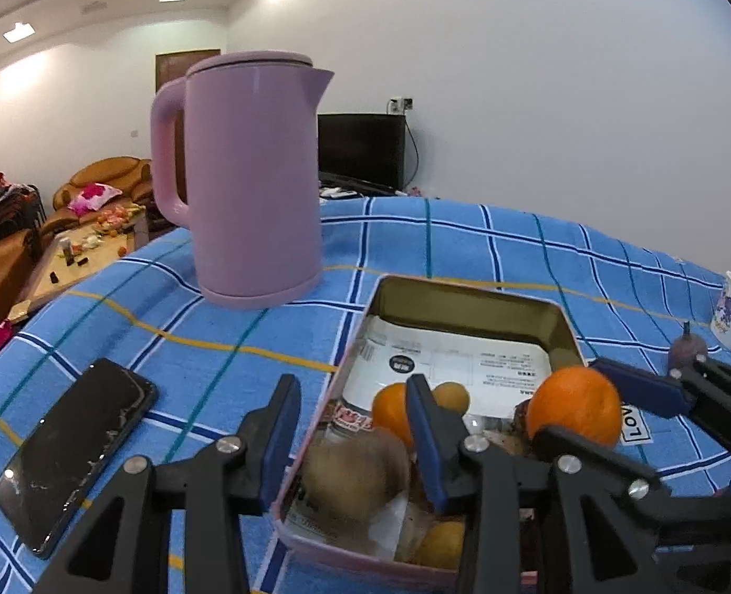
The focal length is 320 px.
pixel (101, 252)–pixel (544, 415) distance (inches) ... 69.1
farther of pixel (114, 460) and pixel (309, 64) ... pixel (309, 64)
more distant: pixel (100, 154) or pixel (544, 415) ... pixel (100, 154)
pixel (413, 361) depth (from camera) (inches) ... 9.1
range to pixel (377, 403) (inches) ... 6.4
